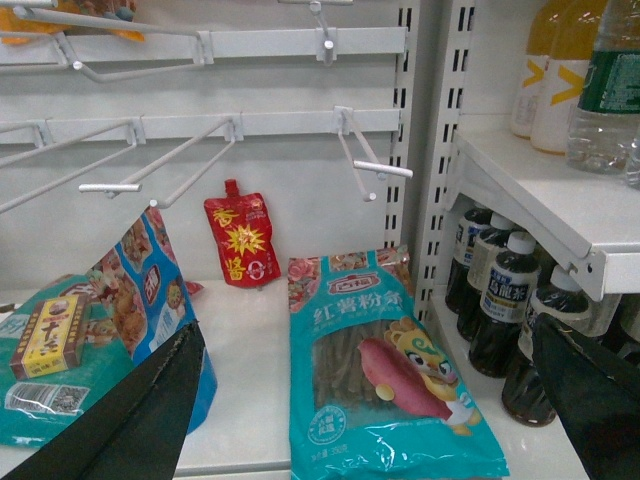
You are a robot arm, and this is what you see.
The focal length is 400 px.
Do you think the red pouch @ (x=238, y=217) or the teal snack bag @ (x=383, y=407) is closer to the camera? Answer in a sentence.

It's the teal snack bag.

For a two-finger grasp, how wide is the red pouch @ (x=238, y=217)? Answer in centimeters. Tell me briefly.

9.1cm wide.

